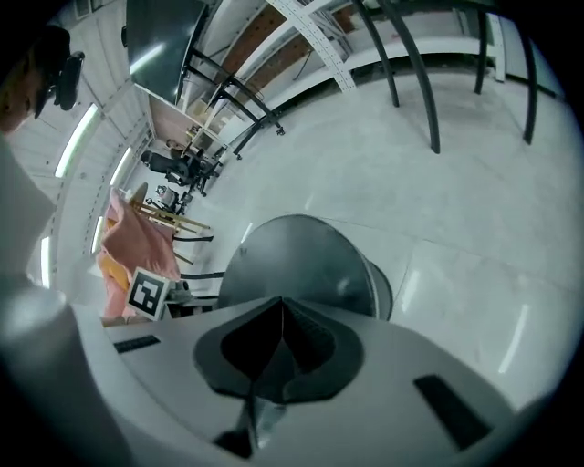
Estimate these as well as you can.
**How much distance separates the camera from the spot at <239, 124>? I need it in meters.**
It's 2.15 m away.

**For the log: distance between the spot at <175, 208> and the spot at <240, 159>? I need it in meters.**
Looks like 4.23 m.

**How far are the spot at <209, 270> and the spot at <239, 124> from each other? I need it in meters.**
That's roughly 2.66 m.

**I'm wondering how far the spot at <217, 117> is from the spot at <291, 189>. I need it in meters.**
About 2.97 m apart.

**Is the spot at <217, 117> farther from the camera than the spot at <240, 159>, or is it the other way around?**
The spot at <217, 117>, it's more distant.

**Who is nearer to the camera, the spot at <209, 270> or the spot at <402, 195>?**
Looks like the spot at <402, 195>.

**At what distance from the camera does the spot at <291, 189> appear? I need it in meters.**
0.60 m, roughly.

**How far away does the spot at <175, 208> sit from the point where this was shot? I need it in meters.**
The camera is 4.05 m from the spot at <175, 208>.

